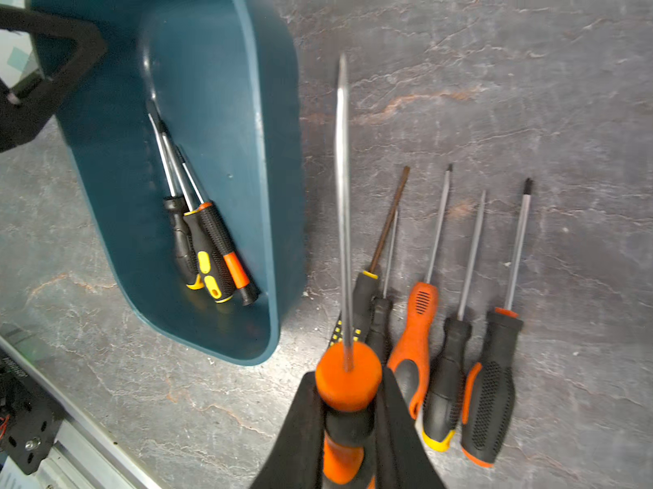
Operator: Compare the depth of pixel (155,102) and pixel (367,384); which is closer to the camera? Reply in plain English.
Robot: Between pixel (155,102) and pixel (367,384), the lens is nearest to pixel (367,384).
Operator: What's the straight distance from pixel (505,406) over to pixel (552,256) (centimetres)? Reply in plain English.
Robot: Pixel (552,256) lies at a distance from pixel (505,406) of about 11.1 centimeters.
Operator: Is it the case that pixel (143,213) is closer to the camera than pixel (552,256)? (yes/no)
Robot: no
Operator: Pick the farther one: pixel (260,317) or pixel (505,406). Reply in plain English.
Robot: Of the two, pixel (260,317) and pixel (505,406), the farther is pixel (260,317).
